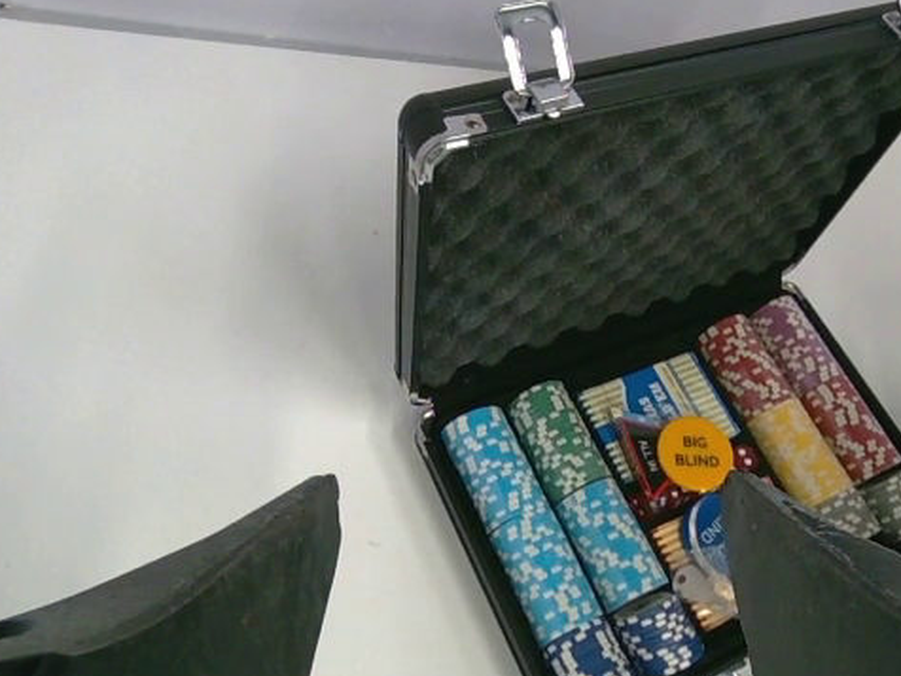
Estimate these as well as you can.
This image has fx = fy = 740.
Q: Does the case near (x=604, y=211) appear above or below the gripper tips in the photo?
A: Above
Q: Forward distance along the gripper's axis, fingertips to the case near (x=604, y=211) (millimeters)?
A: 228
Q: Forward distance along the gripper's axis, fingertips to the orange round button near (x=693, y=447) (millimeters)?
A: 187
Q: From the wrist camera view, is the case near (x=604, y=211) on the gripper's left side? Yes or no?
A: No
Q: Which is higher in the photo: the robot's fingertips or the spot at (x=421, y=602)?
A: The robot's fingertips
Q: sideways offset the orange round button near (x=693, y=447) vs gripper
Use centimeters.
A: right 9.8
